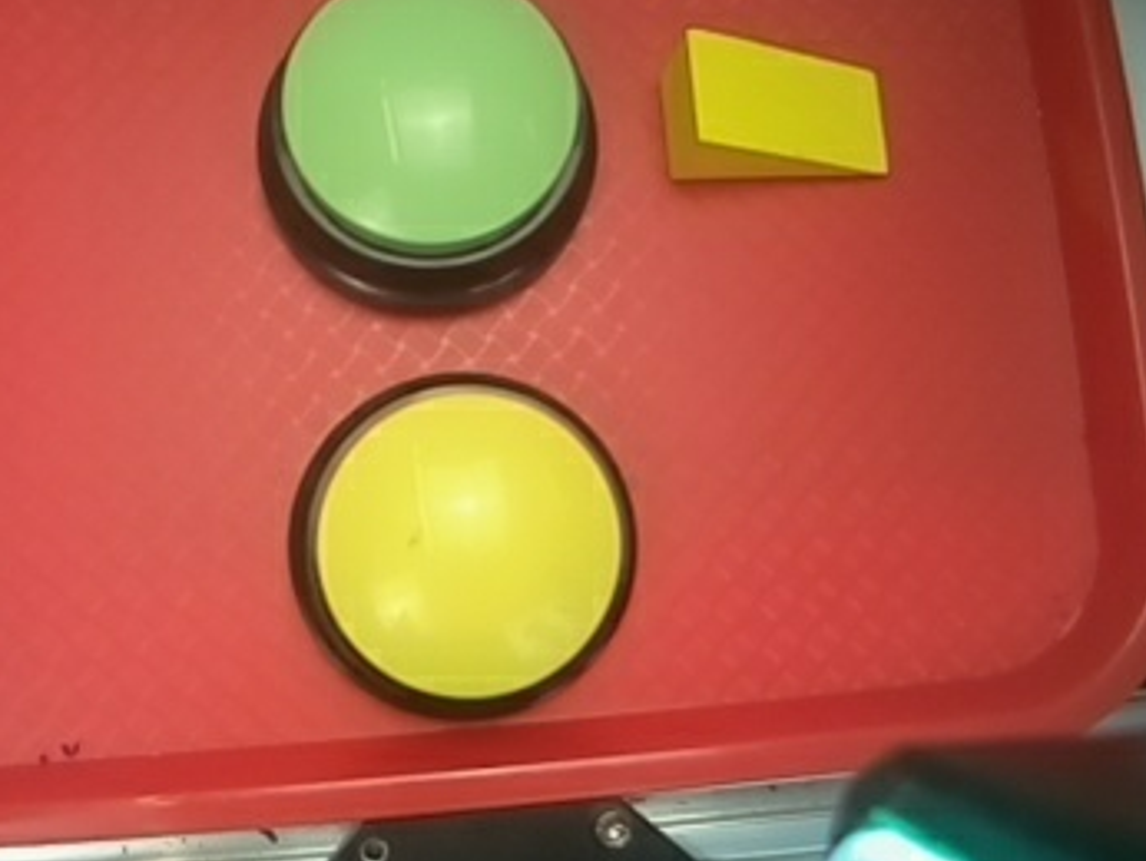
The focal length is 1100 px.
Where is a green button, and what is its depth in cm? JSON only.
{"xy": [432, 94], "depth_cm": 25.4}
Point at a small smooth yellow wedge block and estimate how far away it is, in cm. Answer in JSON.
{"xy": [756, 110], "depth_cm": 28.1}
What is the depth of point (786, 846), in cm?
28.3
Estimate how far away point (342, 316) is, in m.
0.288
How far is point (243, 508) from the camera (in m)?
0.284
